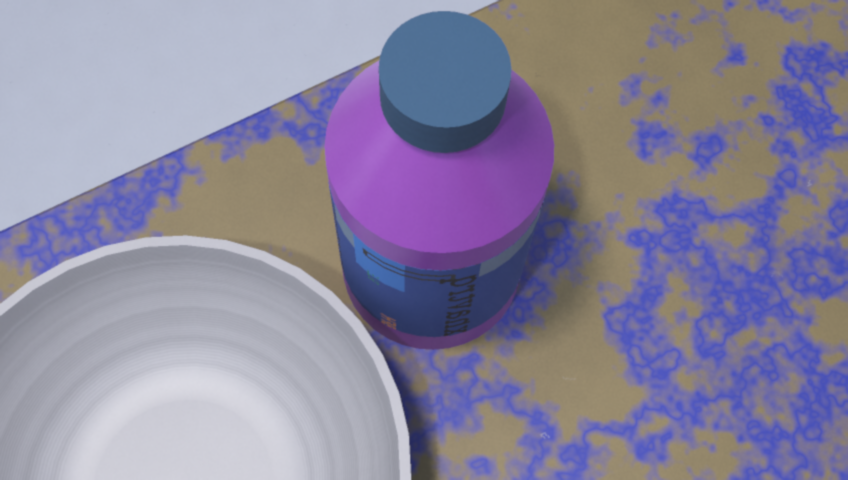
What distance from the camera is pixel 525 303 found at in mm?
365

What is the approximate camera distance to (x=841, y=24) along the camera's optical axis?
406mm

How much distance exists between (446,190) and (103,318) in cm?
13.5

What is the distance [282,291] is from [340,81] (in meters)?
0.095

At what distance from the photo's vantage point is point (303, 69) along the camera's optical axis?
133.8 cm

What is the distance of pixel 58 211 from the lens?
0.374 meters

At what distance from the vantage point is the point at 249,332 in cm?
34.6

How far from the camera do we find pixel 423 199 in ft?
0.873

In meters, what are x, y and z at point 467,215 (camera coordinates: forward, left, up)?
(0.269, -0.011, 0.006)

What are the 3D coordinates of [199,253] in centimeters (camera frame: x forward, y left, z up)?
(33.1, 6.7, -0.4)

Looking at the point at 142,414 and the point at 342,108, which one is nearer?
the point at 342,108

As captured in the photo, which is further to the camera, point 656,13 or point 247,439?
point 656,13

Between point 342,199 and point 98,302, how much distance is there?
0.339 feet

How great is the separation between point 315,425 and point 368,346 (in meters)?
0.039

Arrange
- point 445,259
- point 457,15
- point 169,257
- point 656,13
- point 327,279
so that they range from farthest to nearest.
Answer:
1. point 656,13
2. point 327,279
3. point 169,257
4. point 445,259
5. point 457,15

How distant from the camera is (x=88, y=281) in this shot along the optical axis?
13.08 inches

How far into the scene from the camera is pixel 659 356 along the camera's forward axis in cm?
36.0

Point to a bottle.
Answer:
(437, 181)
